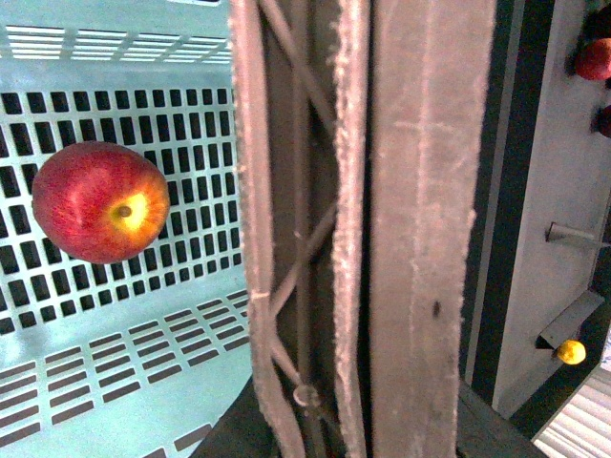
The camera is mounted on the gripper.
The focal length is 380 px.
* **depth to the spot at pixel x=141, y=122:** 28.9 cm
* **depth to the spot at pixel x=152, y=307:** 33.3 cm
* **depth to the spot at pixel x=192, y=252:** 34.2 cm
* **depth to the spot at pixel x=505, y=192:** 60.1 cm
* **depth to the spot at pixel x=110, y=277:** 30.6 cm
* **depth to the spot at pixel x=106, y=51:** 22.7 cm
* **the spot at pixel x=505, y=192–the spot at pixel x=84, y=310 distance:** 59.1 cm
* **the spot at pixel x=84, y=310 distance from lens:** 30.2 cm
